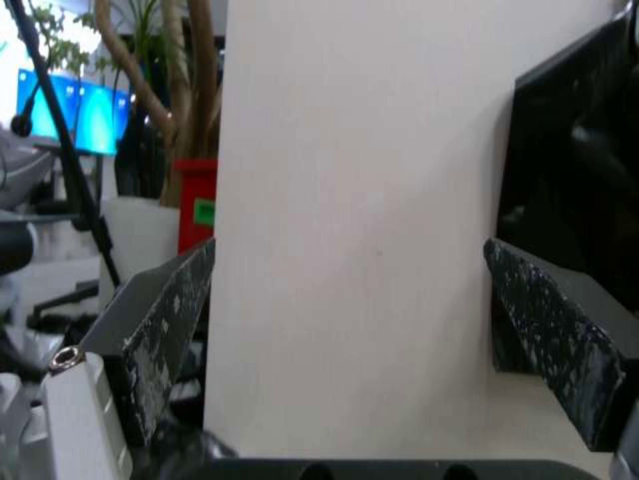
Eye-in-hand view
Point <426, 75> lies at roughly 46.2 centimetres from the camera.
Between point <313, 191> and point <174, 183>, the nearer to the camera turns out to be point <313, 191>.
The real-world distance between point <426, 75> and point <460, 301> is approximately 24.5 centimetres.
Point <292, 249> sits 51.9 centimetres from the camera.
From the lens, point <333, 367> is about 51.2 centimetres away.
